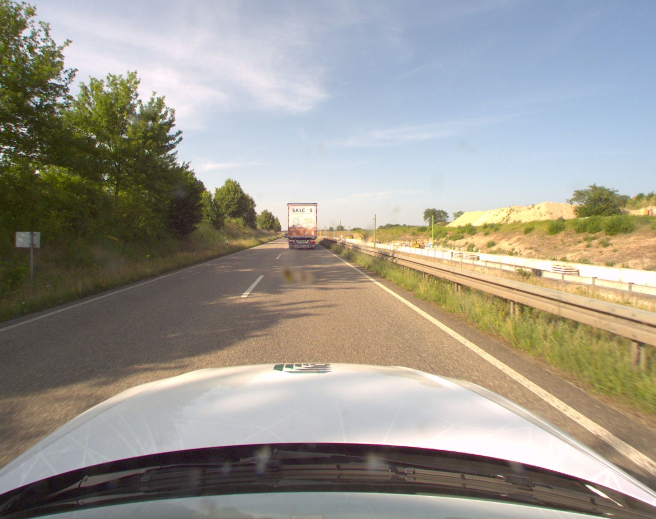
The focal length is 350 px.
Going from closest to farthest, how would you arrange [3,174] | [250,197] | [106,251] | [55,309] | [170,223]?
1. [55,309]
2. [3,174]
3. [106,251]
4. [170,223]
5. [250,197]

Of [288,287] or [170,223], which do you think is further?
[170,223]

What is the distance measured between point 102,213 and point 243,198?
145 feet

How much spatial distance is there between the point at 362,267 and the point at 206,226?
2893cm

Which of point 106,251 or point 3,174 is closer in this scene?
point 3,174

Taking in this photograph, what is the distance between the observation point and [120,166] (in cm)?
1756

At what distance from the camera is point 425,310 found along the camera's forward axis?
695 centimetres

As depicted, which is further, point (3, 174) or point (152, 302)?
point (3, 174)

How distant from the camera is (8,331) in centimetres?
536

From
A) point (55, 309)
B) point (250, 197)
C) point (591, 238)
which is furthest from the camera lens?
point (250, 197)

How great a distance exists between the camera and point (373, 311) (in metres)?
6.85

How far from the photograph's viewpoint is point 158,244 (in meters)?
22.1

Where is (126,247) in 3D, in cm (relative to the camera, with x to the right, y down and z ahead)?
(-1096, -66, 1795)

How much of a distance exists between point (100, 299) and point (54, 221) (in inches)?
290

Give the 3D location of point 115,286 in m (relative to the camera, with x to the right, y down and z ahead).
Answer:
(-6.25, 0.80, 9.76)

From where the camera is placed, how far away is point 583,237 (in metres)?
59.3

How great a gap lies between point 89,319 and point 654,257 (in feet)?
185

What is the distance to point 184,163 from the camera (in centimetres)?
2369

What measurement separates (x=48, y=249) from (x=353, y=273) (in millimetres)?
11843

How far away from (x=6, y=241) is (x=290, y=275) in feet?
28.8

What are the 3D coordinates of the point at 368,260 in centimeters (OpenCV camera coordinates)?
(174, -1, 1610)

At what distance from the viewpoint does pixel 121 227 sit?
18.3 meters

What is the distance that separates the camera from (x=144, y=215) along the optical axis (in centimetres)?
2246
